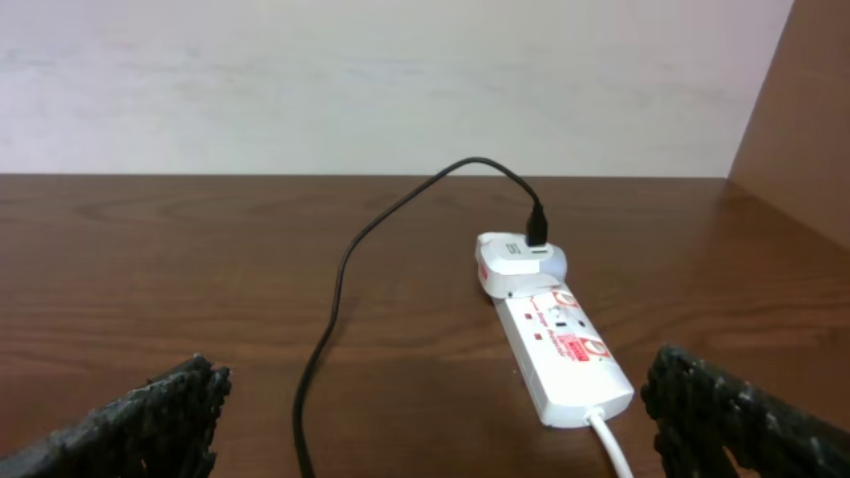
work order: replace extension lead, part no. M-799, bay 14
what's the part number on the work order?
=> M-799
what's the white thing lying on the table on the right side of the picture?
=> a power strip
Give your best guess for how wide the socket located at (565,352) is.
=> 6.5 cm
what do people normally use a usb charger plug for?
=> it's used to power or charge devices like phones through a usb cable.
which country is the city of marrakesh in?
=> morocco
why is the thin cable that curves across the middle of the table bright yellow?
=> it isn't yellow, that cable is black.
